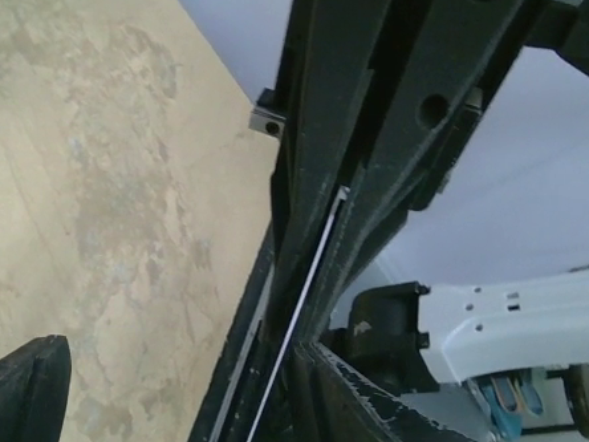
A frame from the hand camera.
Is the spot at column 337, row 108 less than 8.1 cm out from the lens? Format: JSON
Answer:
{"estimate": false}
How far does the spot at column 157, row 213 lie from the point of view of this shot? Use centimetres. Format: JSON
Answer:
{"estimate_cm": 46.8}
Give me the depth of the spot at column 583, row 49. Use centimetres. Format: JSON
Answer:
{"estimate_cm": 24.5}
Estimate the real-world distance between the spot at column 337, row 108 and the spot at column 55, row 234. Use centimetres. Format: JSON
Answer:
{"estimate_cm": 27.3}
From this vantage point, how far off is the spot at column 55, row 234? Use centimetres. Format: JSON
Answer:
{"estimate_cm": 37.4}
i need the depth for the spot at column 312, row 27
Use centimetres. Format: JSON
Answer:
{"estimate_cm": 16.6}
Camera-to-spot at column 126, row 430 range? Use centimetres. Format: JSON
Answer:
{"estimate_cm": 37.6}
